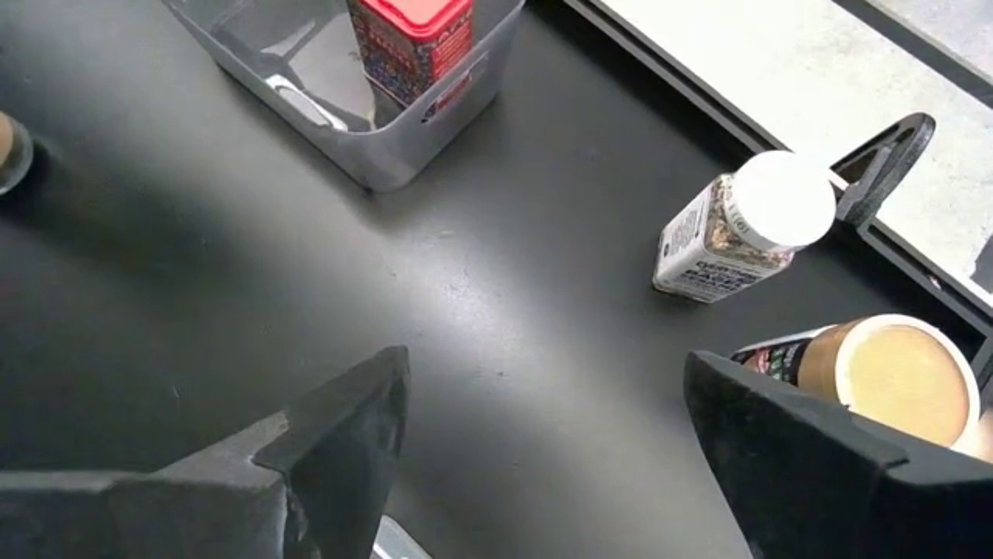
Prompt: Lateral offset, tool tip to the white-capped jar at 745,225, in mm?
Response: From here, 95 millimetres to the right.

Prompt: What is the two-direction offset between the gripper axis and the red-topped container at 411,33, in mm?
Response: Move the gripper 57 millimetres to the left and 87 millimetres up.

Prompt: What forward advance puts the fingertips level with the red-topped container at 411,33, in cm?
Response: Roughly 19.5 centimetres ahead of the tips.

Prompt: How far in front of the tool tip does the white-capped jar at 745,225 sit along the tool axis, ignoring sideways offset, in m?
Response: Close to 0.117 metres.

